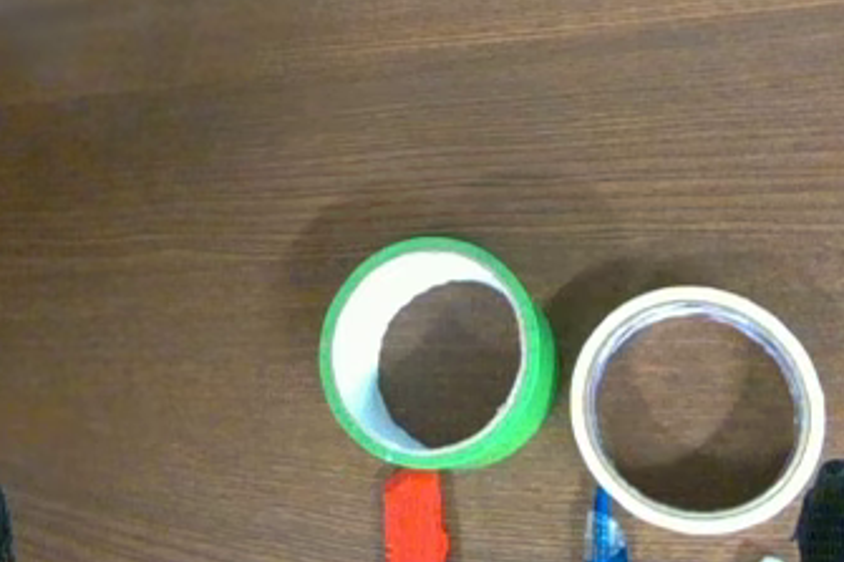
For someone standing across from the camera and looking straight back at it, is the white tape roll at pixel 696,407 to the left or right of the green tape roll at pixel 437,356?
left

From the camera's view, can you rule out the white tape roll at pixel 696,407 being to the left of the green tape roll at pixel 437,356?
yes

